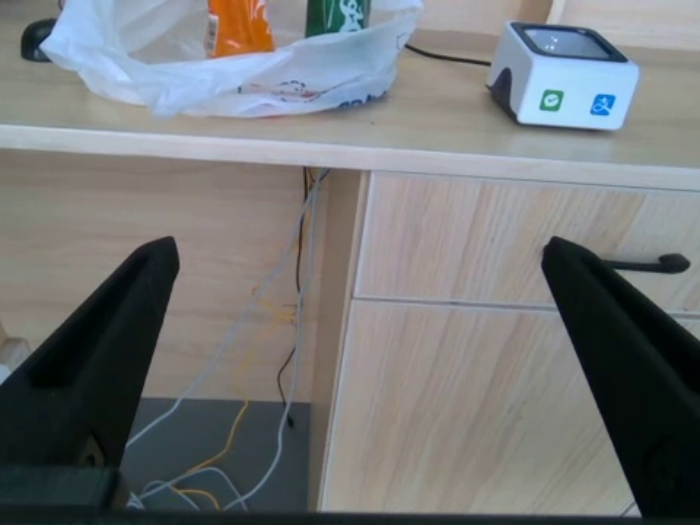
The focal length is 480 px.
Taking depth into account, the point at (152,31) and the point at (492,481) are 69.1 cm apart.
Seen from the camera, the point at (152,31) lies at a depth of 47.2 cm.
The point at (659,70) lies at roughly 67.8 cm from the camera.
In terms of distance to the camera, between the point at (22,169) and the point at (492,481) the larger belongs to the point at (22,169).
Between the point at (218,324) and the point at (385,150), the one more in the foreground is the point at (385,150).
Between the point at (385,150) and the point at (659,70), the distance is 54.4 cm.
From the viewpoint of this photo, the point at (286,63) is 36.5 cm away.
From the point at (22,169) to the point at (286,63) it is 75.6 cm.
